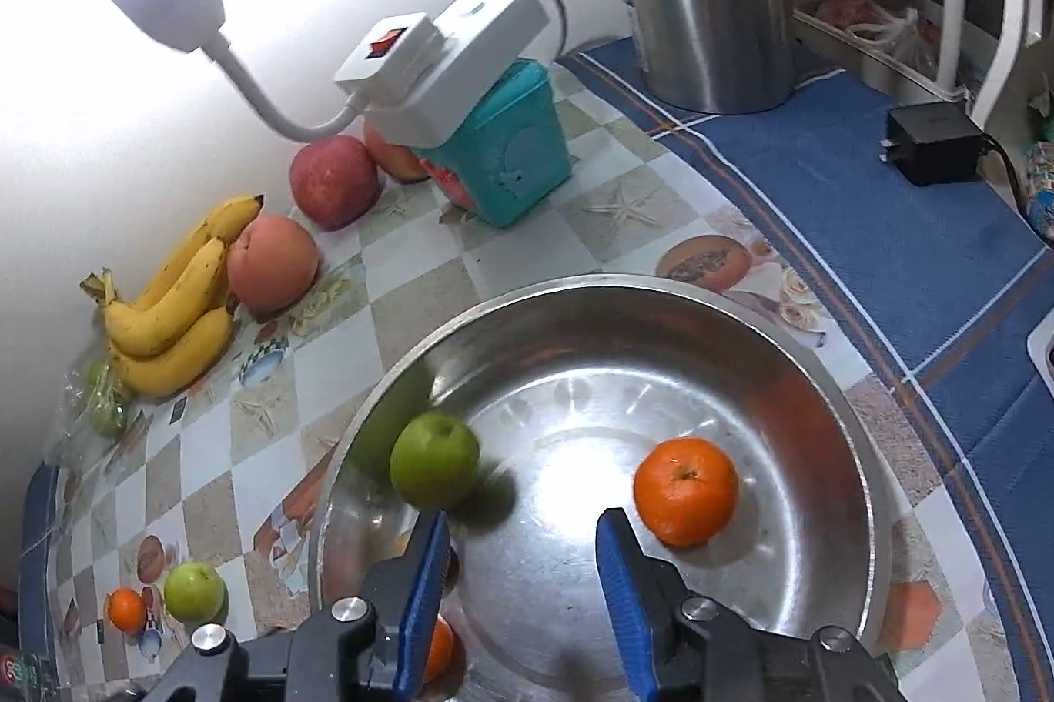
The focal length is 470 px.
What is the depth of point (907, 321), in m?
0.174
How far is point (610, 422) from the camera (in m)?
0.209
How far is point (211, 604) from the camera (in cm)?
22.2
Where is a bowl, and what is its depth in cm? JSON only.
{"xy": [859, 455], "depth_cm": 13.5}
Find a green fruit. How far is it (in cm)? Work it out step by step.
Location: (436, 459)
Edge pixels: (389, 460), (480, 460)
Size in pixels = 480 - 389 = 91 px
Physical size: about 4.0 cm
Depth = focal length * physical size / size in pixels = 470 * 4.0 / 91 = 20.7 cm
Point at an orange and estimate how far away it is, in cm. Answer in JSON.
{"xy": [686, 490], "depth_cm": 15.3}
